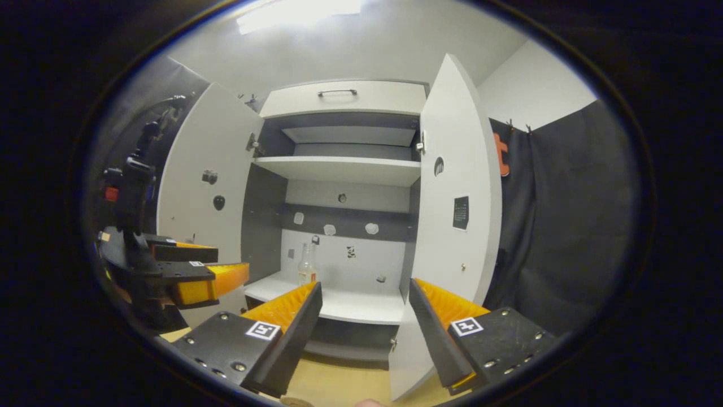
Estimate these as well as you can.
1. In this picture, how far from the camera is the spot at pixel (465, 91) in cm? Round it.
15 cm
2. Let me know the depth of the spot at pixel (389, 238). I need it in cm. Round it.
64 cm
3. Could you estimate how far the spot at pixel (341, 147) is from the camera in cm? Round it.
67 cm
